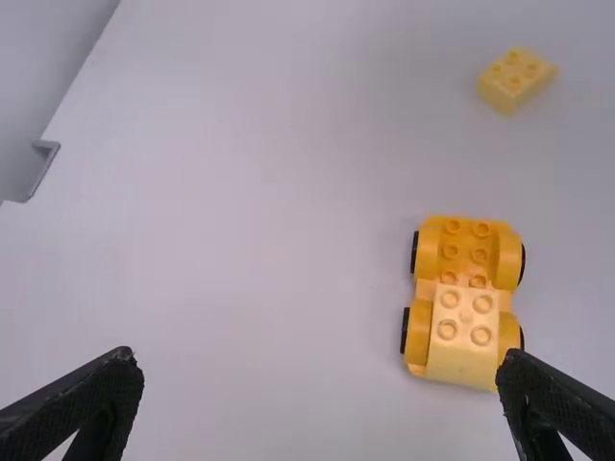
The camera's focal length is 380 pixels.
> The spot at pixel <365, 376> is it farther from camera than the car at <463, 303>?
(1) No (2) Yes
(2) Yes
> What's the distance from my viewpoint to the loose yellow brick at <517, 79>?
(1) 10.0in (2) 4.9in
(1) 10.0in
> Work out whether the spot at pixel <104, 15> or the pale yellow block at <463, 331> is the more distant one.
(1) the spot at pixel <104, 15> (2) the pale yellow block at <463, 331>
(1) the spot at pixel <104, 15>
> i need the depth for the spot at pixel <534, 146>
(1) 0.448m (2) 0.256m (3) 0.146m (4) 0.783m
(2) 0.256m
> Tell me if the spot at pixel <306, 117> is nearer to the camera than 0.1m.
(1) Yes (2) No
(2) No
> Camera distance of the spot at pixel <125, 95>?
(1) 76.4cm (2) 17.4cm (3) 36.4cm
(3) 36.4cm
